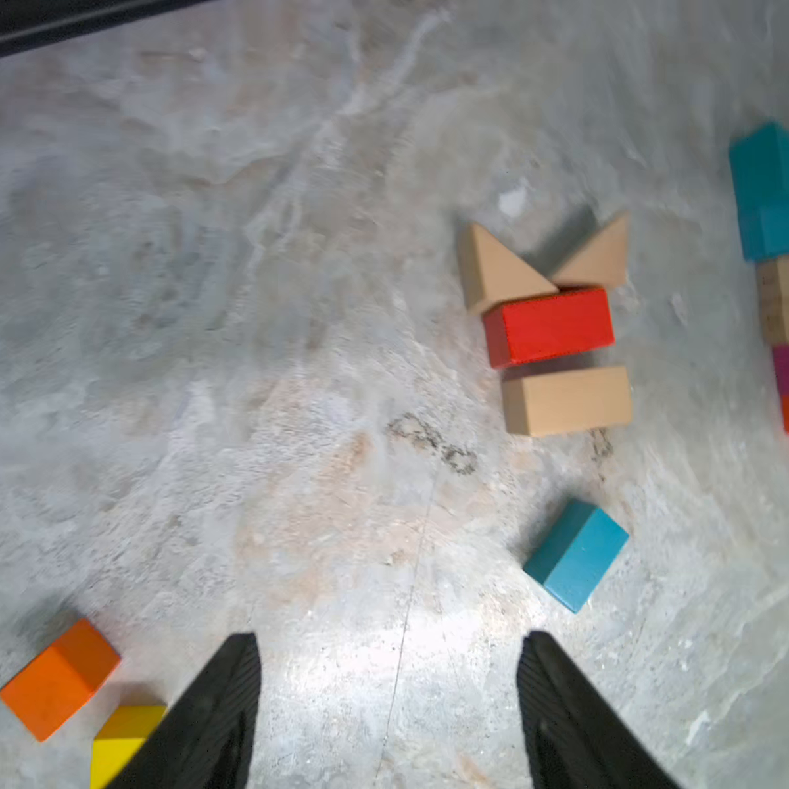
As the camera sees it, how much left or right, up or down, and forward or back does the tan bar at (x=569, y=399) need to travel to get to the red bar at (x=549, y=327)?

10 mm left; 35 mm up; 0 mm back

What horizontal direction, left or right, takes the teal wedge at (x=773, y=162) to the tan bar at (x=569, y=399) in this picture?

left

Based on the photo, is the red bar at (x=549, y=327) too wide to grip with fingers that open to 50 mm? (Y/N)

N

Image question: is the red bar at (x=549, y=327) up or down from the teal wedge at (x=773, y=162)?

down

